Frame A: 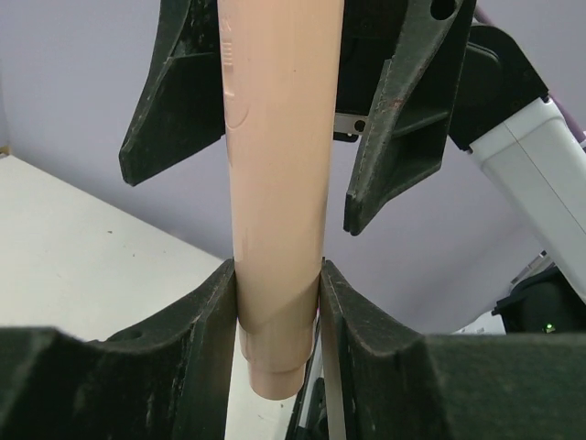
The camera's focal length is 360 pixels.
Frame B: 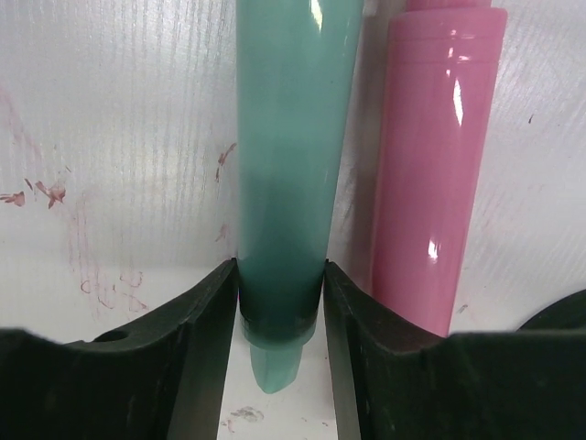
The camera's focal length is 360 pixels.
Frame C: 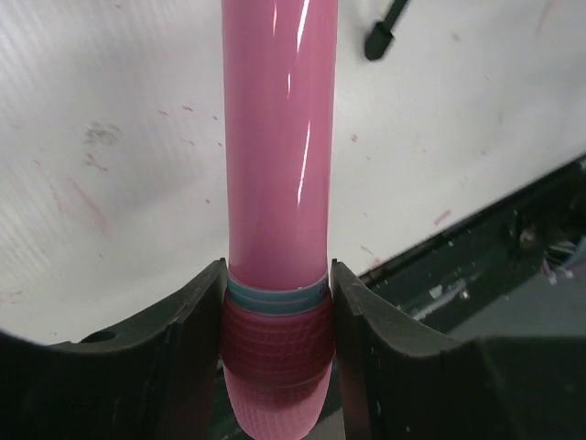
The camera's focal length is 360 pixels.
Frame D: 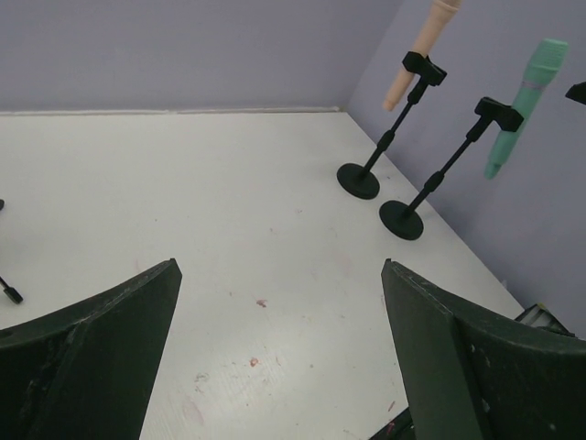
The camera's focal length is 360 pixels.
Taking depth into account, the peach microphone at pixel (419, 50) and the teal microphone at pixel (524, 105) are 207 millimeters apart.
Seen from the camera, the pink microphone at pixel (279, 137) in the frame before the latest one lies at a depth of 99 millimeters.
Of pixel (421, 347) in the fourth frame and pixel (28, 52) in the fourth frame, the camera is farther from pixel (28, 52) in the fourth frame.
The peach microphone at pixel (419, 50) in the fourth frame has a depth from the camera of 658 millimeters.
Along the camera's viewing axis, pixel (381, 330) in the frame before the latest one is 77 millimeters out.
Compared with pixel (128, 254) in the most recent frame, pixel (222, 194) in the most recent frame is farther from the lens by 149 millimeters.
